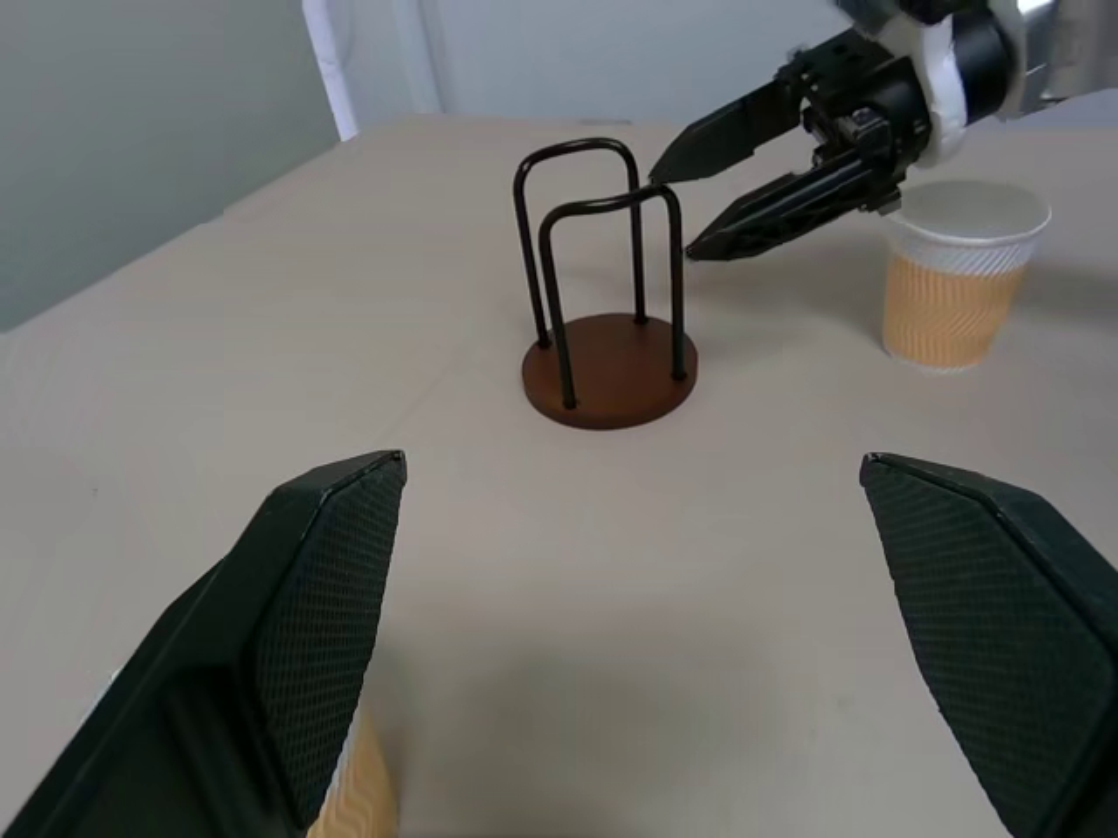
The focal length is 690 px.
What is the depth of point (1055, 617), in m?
0.06
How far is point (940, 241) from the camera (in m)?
0.33
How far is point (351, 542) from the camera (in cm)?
8.1
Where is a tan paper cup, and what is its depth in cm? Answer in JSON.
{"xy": [965, 236], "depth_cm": 35.0}
